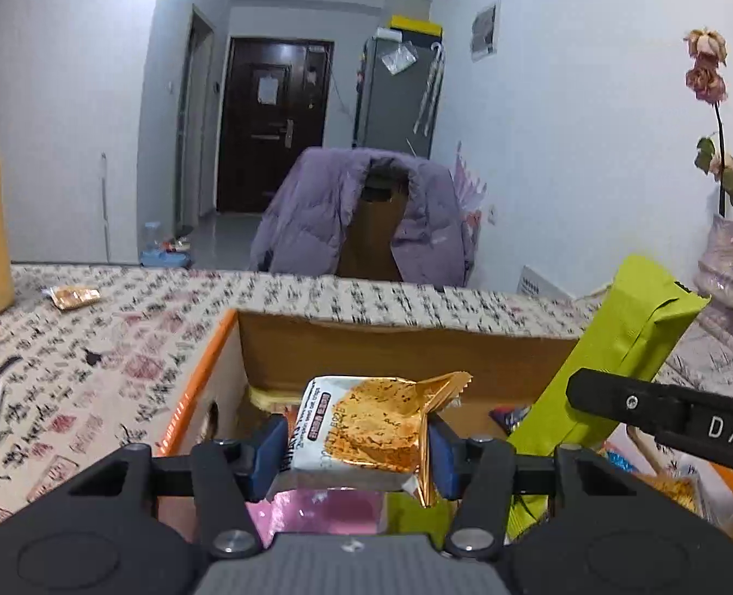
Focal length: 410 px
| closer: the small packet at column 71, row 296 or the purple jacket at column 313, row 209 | small packet |
